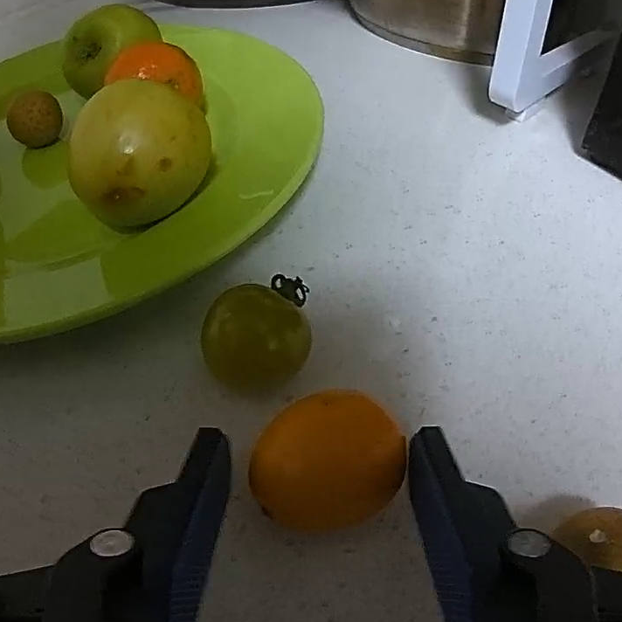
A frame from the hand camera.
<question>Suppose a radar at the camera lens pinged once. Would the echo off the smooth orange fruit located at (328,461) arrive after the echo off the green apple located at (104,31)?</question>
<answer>no</answer>
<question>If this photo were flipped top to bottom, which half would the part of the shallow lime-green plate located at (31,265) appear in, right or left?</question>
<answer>left</answer>
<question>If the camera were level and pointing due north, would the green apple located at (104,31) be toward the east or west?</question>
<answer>west</answer>
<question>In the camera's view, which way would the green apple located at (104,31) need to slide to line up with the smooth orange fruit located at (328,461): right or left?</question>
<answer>right</answer>
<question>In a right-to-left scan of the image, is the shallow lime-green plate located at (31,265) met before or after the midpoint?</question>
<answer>after</answer>
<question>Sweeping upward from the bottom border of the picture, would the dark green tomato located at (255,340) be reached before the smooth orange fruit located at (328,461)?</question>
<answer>no</answer>
